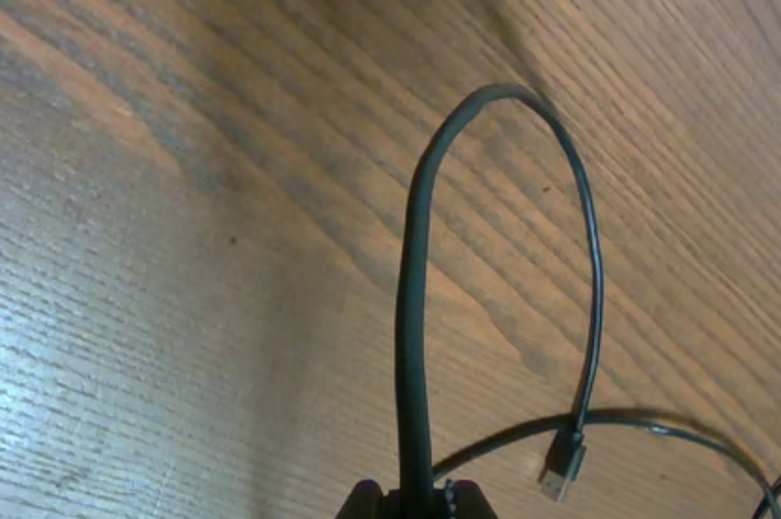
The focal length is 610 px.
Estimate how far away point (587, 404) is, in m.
0.294
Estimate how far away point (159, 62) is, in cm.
18.9
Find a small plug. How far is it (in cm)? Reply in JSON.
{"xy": [567, 452], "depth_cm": 29.7}
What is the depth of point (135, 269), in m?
0.200
